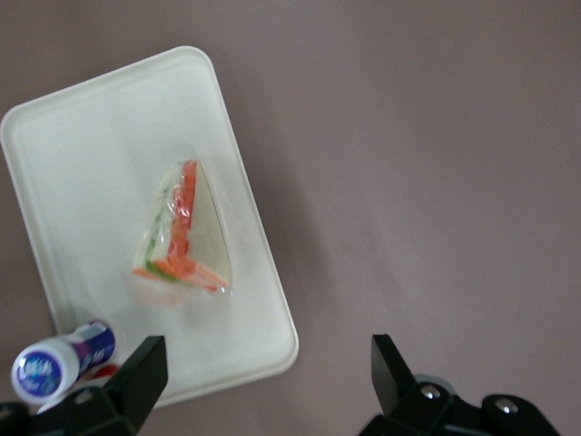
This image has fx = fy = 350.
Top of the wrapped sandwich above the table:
9 centimeters.
